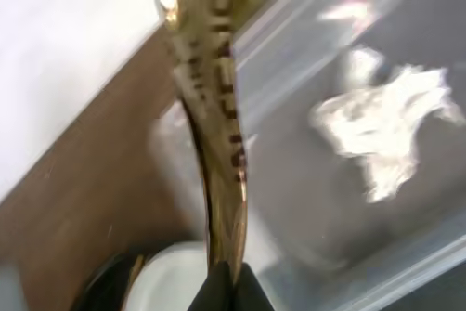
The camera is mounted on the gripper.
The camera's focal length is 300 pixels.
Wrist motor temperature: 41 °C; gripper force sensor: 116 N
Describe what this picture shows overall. A blurry view looks down past dark gripper tips at a long brownish-gold strip with dark markings along it. On the right is a grey container or tray with a crumpled white item inside, and on the left is a brown surface with a white area in the corner. A rounded white object and something black are near the bottom.
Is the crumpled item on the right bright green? No, it is white.
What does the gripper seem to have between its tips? A long brownish-gold strip with dark markings
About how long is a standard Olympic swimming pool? 50 metres
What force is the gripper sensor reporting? 116 N
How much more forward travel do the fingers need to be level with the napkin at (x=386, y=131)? around 163 millimeters
